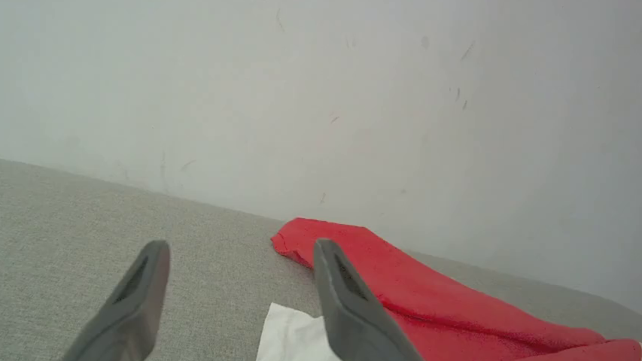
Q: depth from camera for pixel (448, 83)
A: Pixel (448, 83) sits about 58.0 cm away.
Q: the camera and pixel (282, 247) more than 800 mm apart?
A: no
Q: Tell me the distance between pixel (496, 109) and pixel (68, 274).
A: Close to 59.8 cm.
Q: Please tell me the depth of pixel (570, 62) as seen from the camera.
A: 59.9 cm from the camera.
